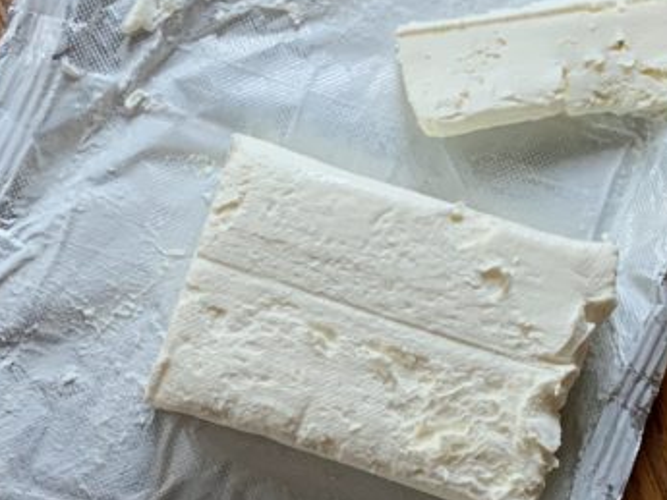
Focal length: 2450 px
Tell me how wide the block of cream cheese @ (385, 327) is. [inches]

Close to 2.3 inches.

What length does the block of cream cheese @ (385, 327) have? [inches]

I make the block of cream cheese @ (385, 327) about 3.3 inches.

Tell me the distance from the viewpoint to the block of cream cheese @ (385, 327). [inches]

Roughly 20.4 inches from the viewpoint.

